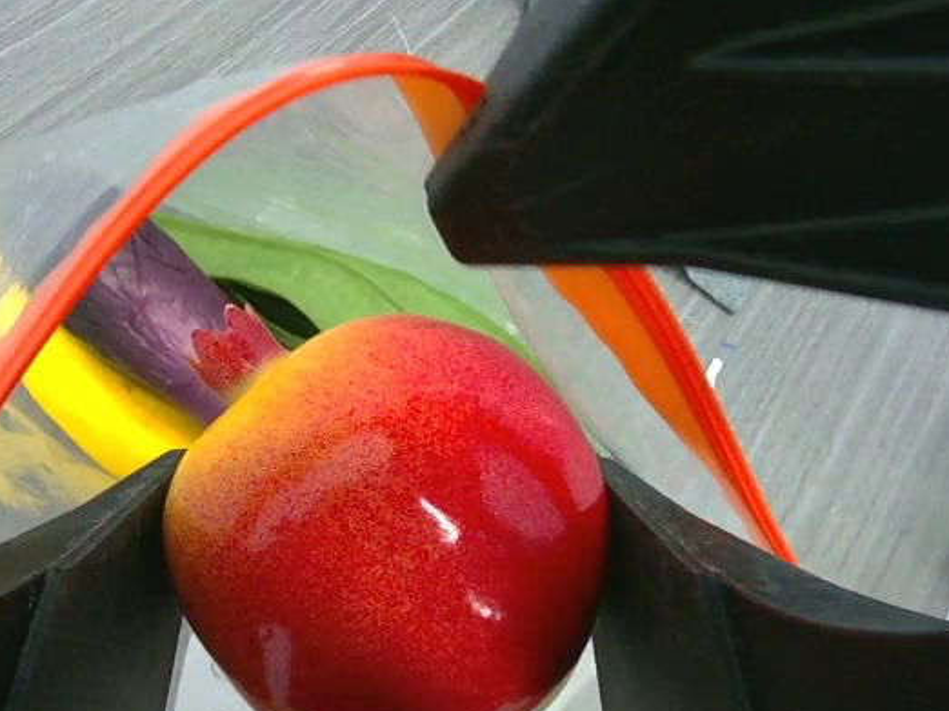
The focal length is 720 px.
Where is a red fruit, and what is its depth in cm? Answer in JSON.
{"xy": [386, 522], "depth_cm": 9.4}
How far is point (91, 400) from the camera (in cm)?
23.1
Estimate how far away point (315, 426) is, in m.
0.100
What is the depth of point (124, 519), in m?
0.106
